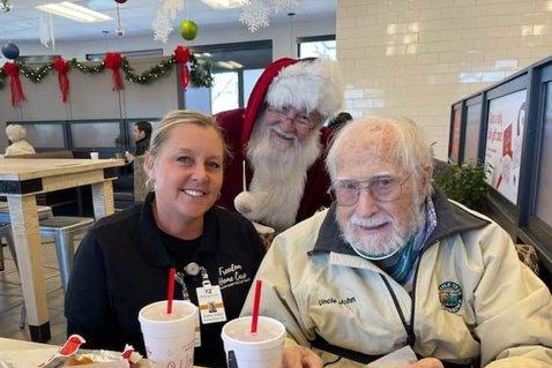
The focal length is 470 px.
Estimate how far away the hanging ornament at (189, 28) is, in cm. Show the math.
Edges: (188, 19), (188, 41)
Physical size ≈ 31.3 cm
Size in the image = 41 - 19 = 22 px
Depth = focal length × physical size / size in the image = 470 × 31.3 / 22 = 668.7 cm
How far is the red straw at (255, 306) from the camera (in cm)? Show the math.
Edges: (259, 280), (253, 333)
Physical size ≈ 10.7 cm
Size in the image = √((259 - 253)² + (333 - 280)²) = 53 px
Depth = focal length × physical size / size in the image = 470 × 10.7 / 53 = 94.9 cm
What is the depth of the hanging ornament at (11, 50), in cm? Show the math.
Edges: (1, 51), (19, 51)
Physical size ≈ 29.9 cm
Size in the image = 19 - 1 = 18 px
Depth = focal length × physical size / size in the image = 470 × 29.9 / 18 = 780.7 cm
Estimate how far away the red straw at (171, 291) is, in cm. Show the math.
Edges: (172, 267), (168, 314)
Physical size ≈ 10.1 cm
Size in the image = √((172 - 168)² + (314 - 267)²) = 47 px
Depth = focal length × physical size / size in the image = 470 × 10.1 / 47 = 101.0 cm
